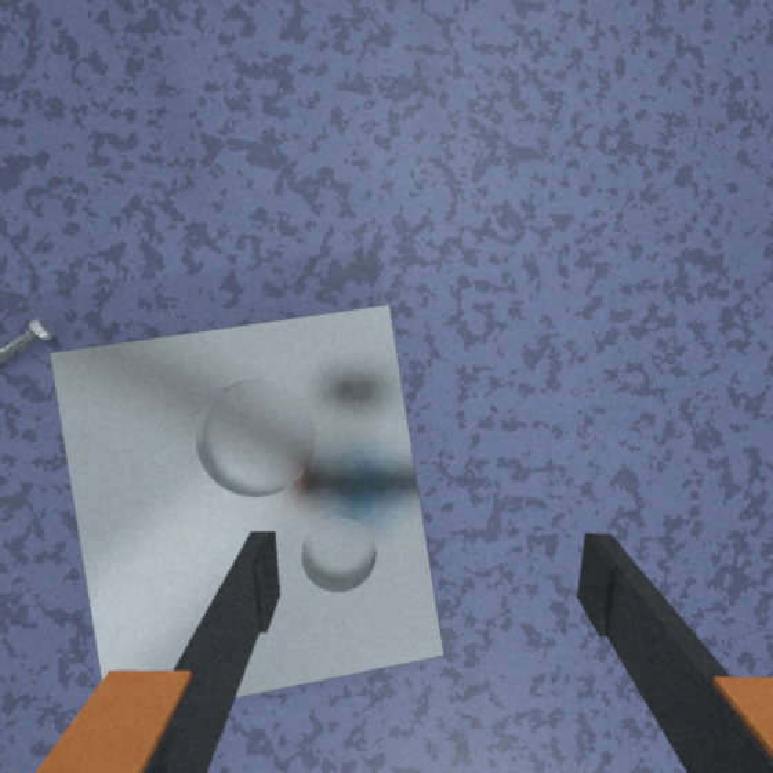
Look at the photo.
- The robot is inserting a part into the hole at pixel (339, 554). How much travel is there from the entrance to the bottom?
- 1 cm
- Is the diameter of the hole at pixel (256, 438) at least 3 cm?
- yes
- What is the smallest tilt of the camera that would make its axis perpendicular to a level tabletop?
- 4°
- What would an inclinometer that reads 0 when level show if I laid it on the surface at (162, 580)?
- 0°
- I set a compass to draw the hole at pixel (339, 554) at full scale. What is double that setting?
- 3 cm
